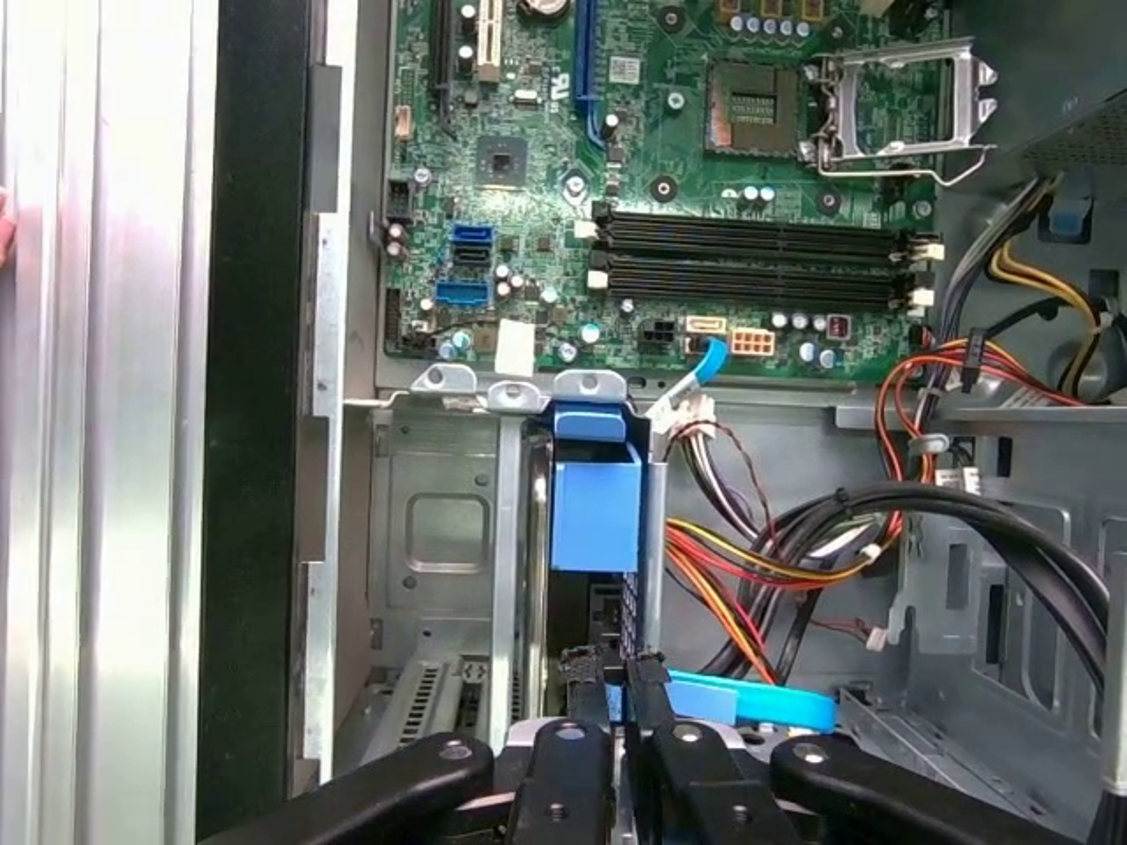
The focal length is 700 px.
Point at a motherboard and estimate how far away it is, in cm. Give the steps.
Pixel: (604, 183)
Endpoints: (389, 176), (933, 192)
Size in pixels = sqrt((933 - 389)^2 + (192 - 176)^2) = 544 px
True size: about 24.6 cm
Depth = focal length * true size / size in pixels = 700 * 24.6 / 544 = 31.7 cm
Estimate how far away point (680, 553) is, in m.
0.268
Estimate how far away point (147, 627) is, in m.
0.317
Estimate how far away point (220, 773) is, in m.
0.147
